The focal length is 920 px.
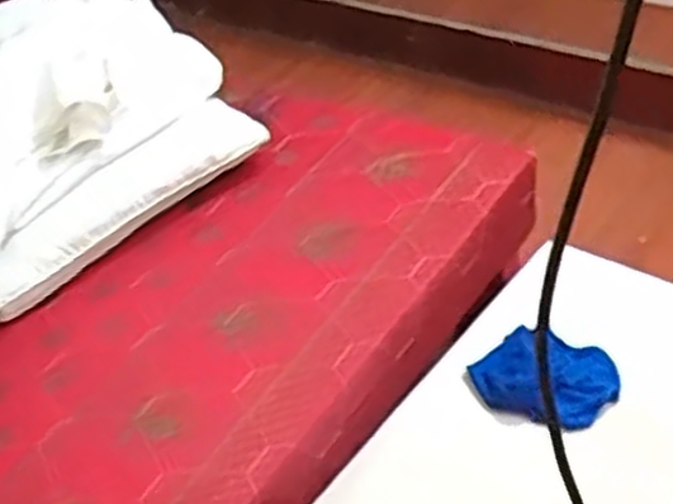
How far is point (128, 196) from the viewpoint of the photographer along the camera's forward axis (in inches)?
43.75

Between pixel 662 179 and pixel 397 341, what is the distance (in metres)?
0.778

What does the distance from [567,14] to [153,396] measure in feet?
4.602

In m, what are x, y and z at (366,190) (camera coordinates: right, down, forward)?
(0.038, -0.079, 1.184)

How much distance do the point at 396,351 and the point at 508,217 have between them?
0.266 metres

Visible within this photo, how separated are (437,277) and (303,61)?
0.897 meters

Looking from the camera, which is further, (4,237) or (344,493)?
(4,237)

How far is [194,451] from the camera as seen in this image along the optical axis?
2.977ft

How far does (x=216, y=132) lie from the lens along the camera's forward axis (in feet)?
3.850

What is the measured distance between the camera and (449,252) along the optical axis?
1088 millimetres

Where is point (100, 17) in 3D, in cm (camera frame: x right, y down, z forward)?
(-30.9, -30.8, 118.9)

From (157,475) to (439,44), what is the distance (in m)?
1.179

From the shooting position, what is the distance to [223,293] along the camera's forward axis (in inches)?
42.85

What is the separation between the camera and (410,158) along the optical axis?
4.010 feet

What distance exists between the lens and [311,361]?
986mm

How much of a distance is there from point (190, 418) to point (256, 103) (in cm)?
53.8

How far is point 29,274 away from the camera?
1.050 metres

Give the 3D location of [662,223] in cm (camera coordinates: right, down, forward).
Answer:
(54.4, -4.7, 158.0)

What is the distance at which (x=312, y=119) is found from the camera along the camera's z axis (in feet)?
4.387

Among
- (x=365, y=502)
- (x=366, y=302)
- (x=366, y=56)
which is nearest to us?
(x=365, y=502)

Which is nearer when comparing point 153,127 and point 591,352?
point 591,352

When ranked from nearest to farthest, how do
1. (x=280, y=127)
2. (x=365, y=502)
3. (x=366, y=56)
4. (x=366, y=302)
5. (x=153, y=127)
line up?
(x=365, y=502) < (x=366, y=302) < (x=153, y=127) < (x=280, y=127) < (x=366, y=56)

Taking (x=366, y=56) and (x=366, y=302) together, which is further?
(x=366, y=56)
